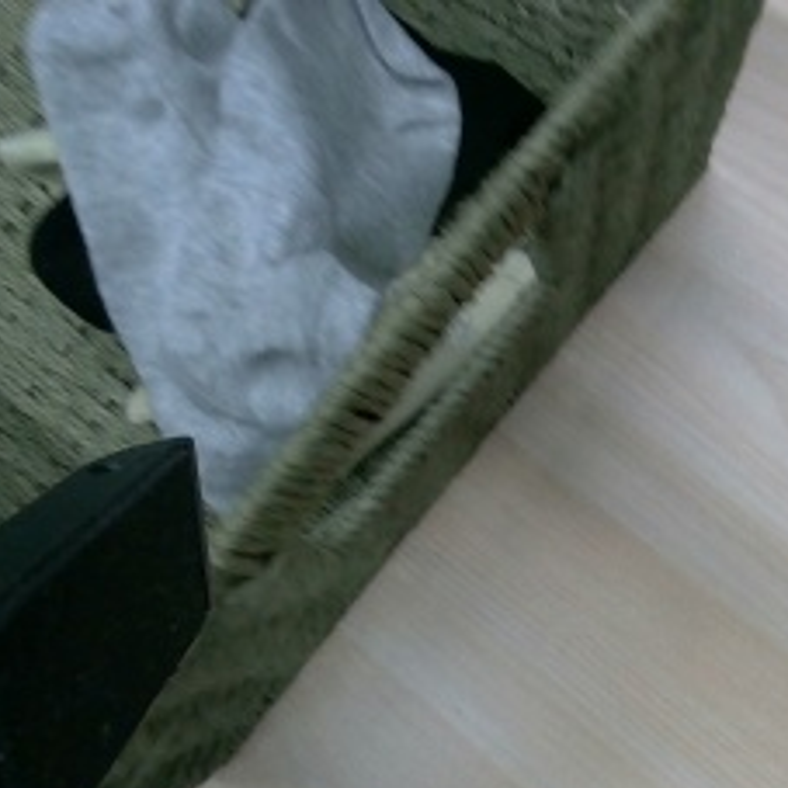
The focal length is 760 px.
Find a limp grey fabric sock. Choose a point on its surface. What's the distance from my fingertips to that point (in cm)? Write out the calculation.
Where the fingertips would meet: pixel (565, 460), depth ≈ 11.2 cm
Limp grey fabric sock: pixel (258, 130), depth ≈ 20.6 cm
Forward = object depth - fingertip depth = 20.6 - 11.2 = 9.4 cm
Right of the fingertips ≈ -7.6 cm
Down from the fingertips ≈ -8.5 cm
Total distance = √(forward² + right² + down²) = √(9.4² + (-7.6)² + (-8.5)²) = 14.8 cm
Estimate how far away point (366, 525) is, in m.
0.183
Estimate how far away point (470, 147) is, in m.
0.246
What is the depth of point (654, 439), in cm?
24.1
